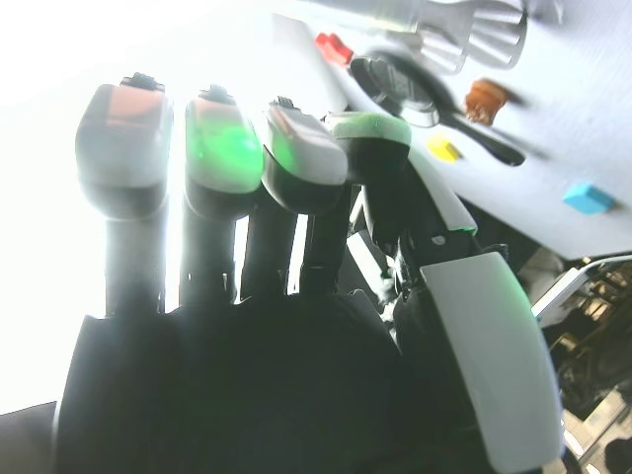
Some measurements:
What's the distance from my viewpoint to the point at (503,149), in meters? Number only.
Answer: 0.422
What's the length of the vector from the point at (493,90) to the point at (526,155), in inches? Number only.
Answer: 4.5
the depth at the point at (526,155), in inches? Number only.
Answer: 15.7
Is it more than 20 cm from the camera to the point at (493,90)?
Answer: Yep
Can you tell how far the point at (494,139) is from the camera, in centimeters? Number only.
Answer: 41.6
